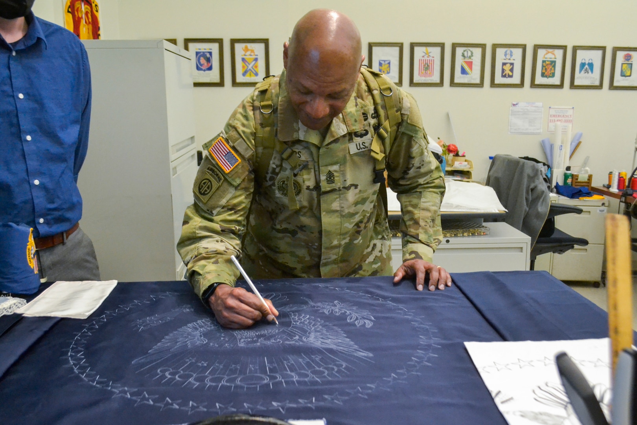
The white marker pencil sits 139 cm from the camera.
The depth at the bald man in camouflage uniform is 165 cm.
The distance from the camera to the white cloth on table near (69, 299) comes out to 146 cm.
